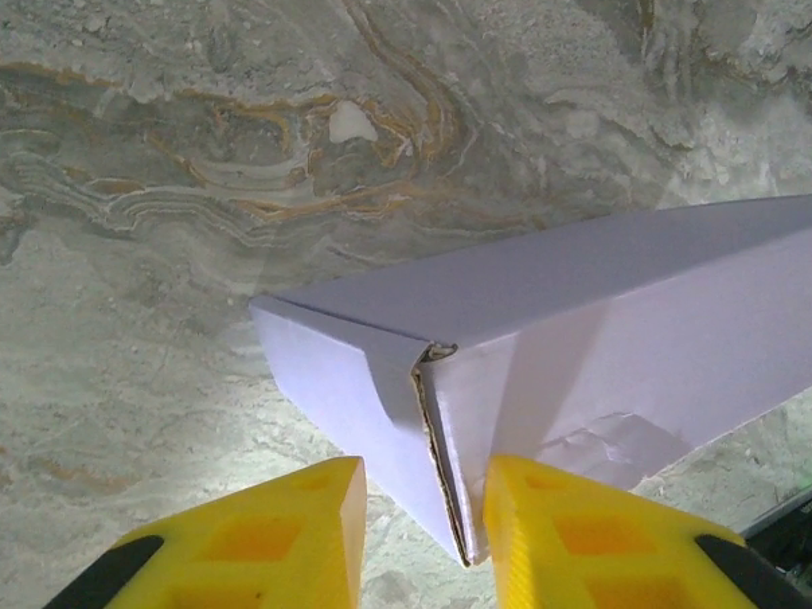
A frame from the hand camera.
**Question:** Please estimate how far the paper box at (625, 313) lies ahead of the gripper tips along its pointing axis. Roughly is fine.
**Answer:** 3 cm

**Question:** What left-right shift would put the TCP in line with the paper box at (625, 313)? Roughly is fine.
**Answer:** right 4 cm

